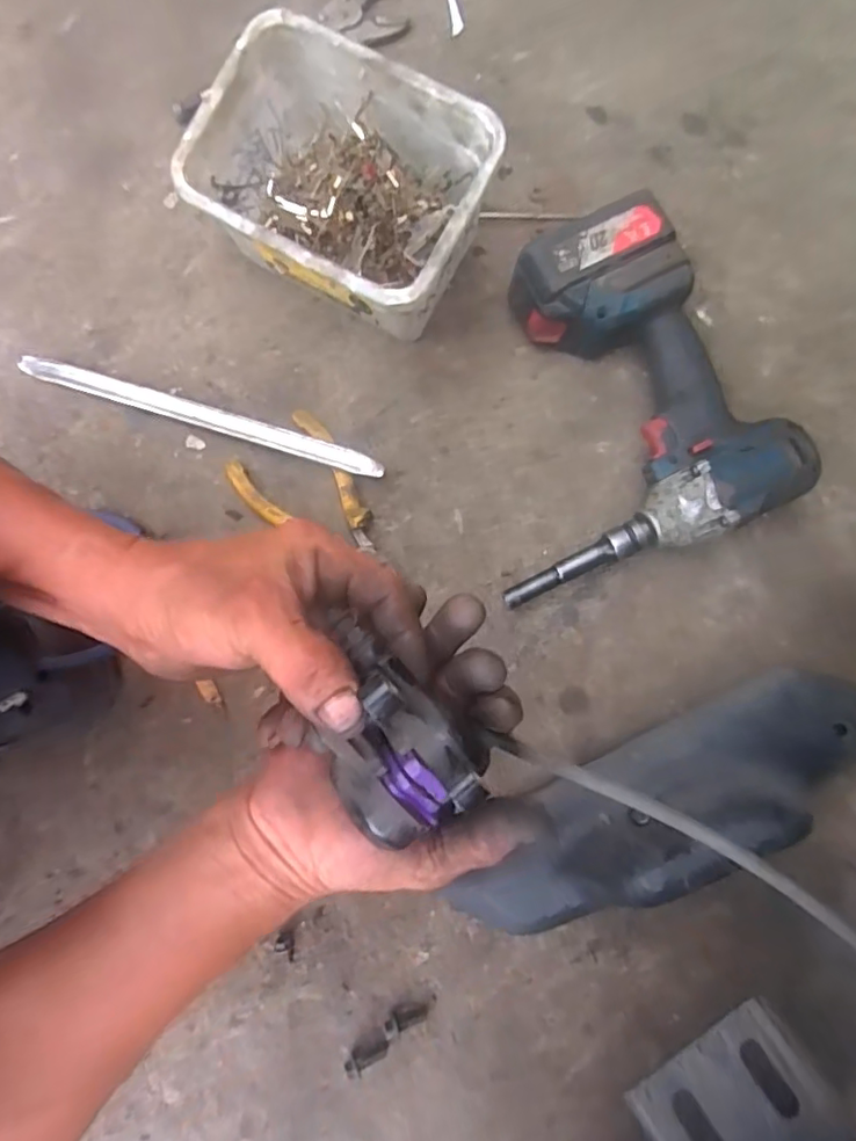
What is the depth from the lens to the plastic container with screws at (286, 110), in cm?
48.1
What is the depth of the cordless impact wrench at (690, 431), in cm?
48.1
